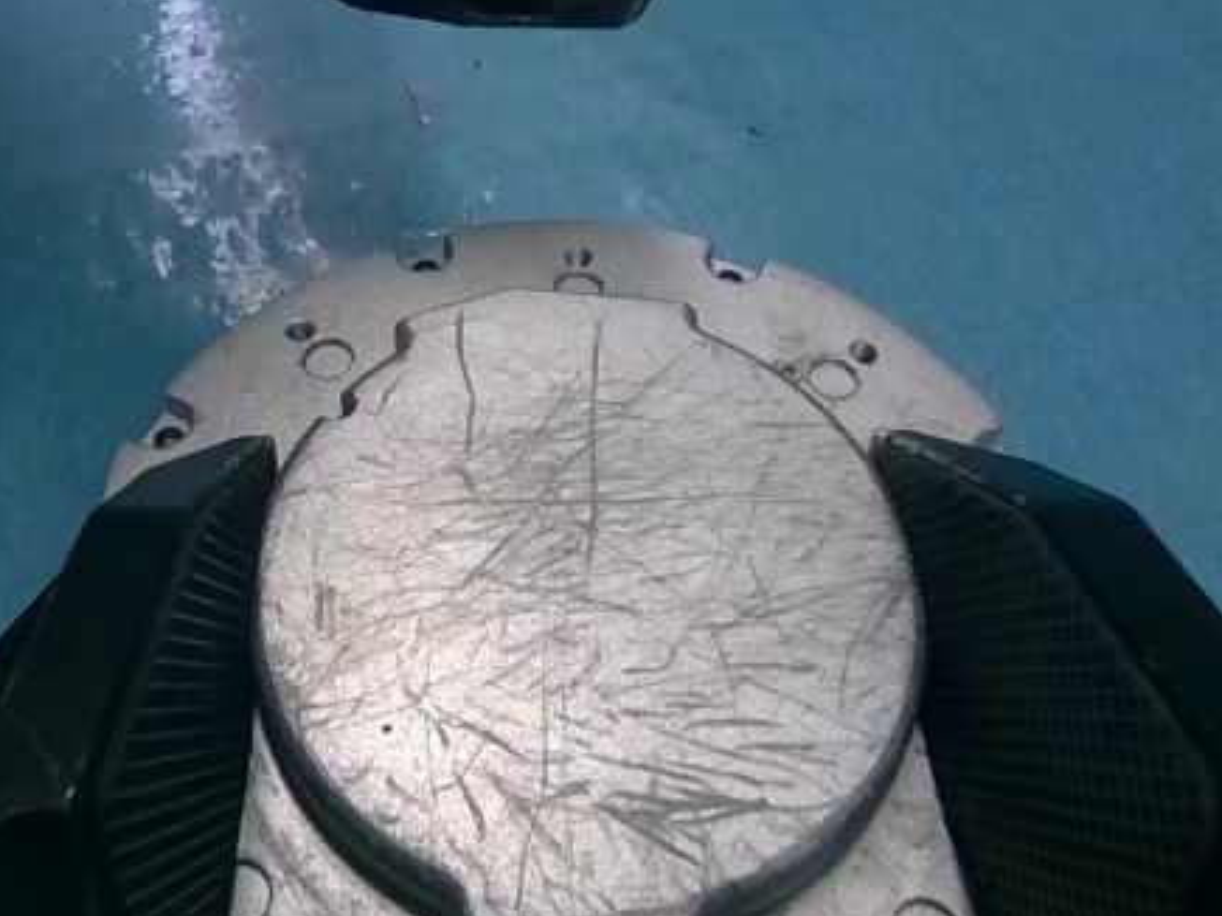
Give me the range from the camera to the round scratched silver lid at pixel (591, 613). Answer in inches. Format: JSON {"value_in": 3.5}
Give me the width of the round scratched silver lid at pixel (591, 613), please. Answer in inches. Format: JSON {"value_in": 2.1}
